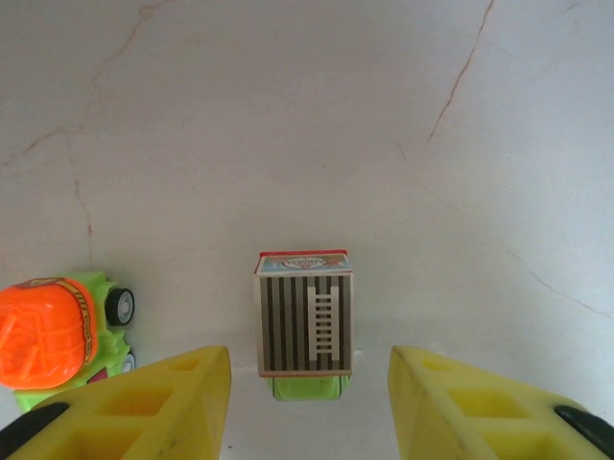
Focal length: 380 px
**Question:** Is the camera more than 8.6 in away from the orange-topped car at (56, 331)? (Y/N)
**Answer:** N

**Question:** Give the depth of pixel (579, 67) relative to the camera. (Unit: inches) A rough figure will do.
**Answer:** 5

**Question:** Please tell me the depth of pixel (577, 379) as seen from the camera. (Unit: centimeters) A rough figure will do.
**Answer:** 14

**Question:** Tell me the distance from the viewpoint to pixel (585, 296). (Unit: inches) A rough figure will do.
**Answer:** 5

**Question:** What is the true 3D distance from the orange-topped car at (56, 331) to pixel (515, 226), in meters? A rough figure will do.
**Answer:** 0.15

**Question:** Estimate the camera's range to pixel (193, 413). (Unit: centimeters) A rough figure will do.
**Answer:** 7

